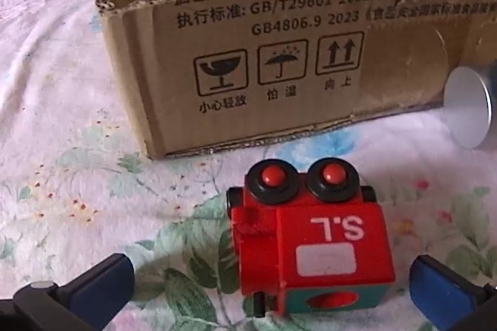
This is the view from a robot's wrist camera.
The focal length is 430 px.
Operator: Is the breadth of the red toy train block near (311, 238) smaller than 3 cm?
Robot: no
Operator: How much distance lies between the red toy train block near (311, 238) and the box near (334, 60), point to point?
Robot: roughly 7.7 cm
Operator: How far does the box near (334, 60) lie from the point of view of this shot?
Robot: roughly 17.0 cm
